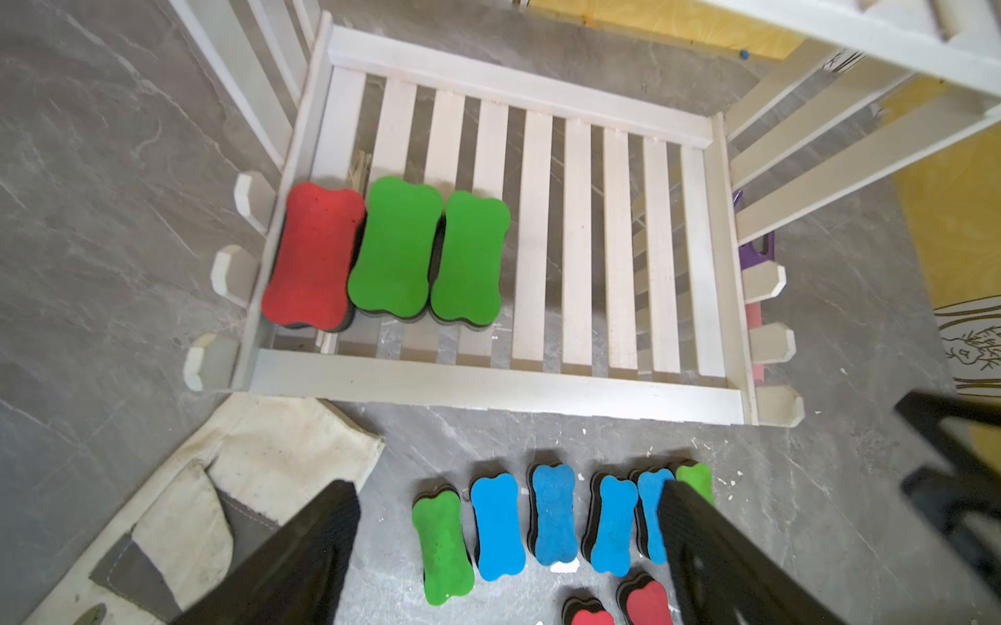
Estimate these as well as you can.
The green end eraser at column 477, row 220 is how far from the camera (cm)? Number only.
19.5
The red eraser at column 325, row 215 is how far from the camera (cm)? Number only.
17.7
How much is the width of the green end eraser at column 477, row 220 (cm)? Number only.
3.2
